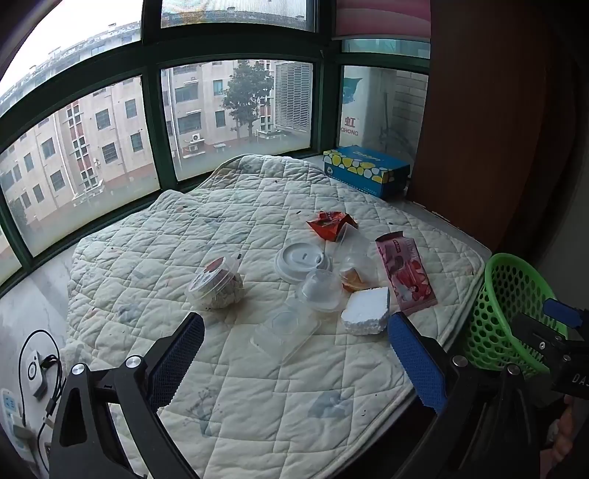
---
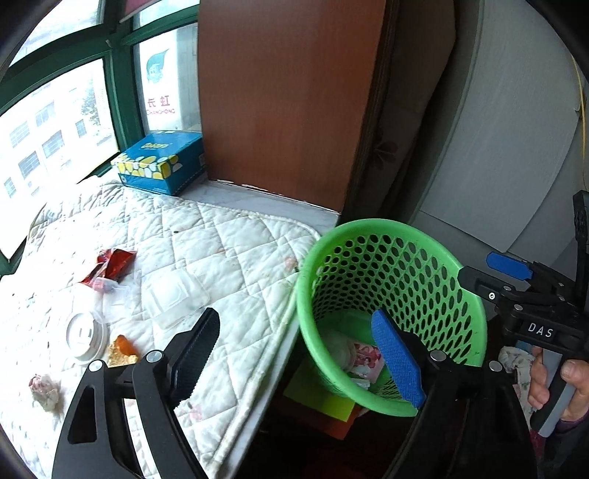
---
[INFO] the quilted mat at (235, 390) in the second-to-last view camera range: 22.2cm
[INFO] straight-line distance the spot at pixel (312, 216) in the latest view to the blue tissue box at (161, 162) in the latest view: 31.0cm
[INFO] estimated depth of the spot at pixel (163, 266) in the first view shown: 37.7cm
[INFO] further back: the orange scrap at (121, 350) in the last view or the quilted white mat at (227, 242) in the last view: the quilted white mat
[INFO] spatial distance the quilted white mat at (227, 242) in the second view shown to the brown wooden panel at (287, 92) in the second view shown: 25.0cm
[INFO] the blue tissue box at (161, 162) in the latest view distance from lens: 35.9cm
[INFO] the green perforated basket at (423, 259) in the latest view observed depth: 32.7cm
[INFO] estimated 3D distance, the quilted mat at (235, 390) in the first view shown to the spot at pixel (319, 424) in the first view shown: 10.4cm
